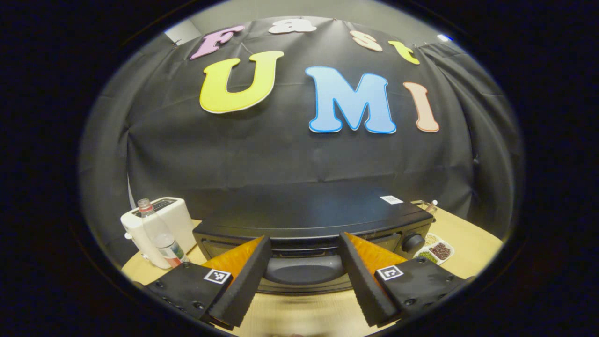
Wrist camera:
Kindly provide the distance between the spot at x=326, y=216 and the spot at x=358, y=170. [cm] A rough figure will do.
38 cm
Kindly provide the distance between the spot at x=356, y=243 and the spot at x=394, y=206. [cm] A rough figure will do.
13 cm
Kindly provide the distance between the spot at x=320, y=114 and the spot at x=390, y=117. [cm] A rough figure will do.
31 cm
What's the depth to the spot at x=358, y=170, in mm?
529 mm
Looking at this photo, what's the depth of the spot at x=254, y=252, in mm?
104 mm
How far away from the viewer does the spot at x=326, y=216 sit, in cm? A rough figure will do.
20 cm
